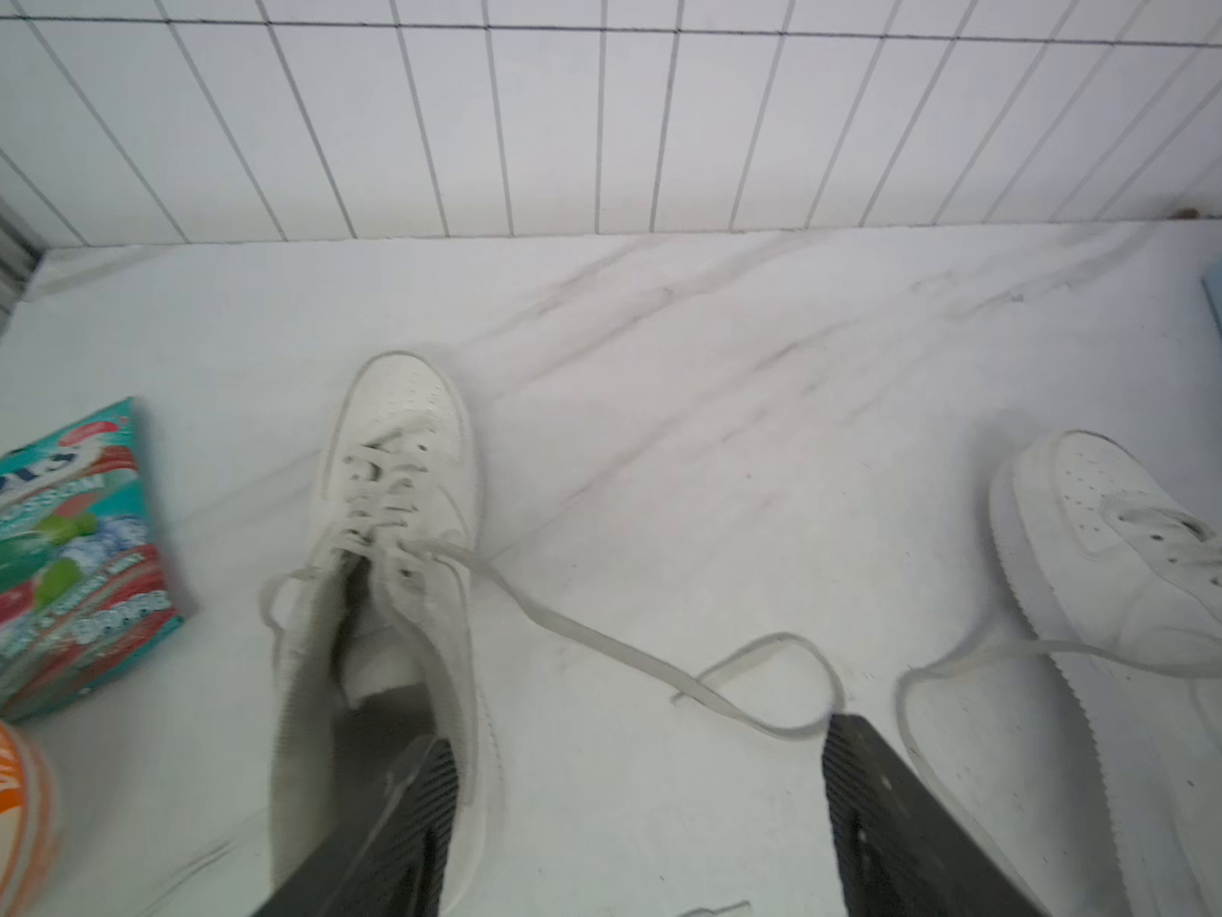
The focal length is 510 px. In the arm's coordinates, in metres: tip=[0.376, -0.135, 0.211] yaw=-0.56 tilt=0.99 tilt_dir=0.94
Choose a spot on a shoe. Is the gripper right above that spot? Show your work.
Shoe: at (1126, 578)
Going straight down, the gripper lands at: (572, 764)
Gap right in the picture: about 0.276 m
Gap up in the picture: about 0.075 m
Picture right, in the arm's axes = (cos(yaw), sin(yaw)) = (cos(-0.56), sin(-0.56)) = (0.847, -0.531)
Picture up, in the arm's axes = (-sin(yaw), cos(yaw)) = (0.531, 0.847)
Move = gap right * picture right + gap up * picture up = 0.276 * (0.847, -0.531) + 0.075 * (0.531, 0.847) = (0.274, -0.083) m
Target = tip + move = (0.376, -0.135) + (0.274, -0.083) = (0.650, -0.218) m
Length of the move = sqrt(0.274^2 + (-0.083)^2) = 0.286 m
Lined up (within 0.02 m)? 0.286 >= 0.02, so no
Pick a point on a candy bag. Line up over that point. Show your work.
Candy bag: at (16, 590)
Going straight down, the gripper lands at: (572, 764)
Gap right in the picture: about -0.275 m
Gap up in the picture: about 0.072 m
Picture right, in the arm's axes = (cos(yaw), sin(yaw)) = (cos(-0.56), sin(-0.56)) = (0.847, -0.531)
Picture up, in the arm's axes = (-sin(yaw), cos(yaw)) = (0.531, 0.847)
Move = gap right * picture right + gap up * picture up = -0.275 * (0.847, -0.531) + 0.072 * (0.531, 0.847) = (-0.195, 0.207) m
Target = tip + move = (0.376, -0.135) + (-0.195, 0.207) = (0.181, 0.072) m
Length of the move = sqrt((-0.195)^2 + 0.207^2) = 0.284 m
Lined up to begin with (within 0.02 m)? 0.284 >= 0.02, so no
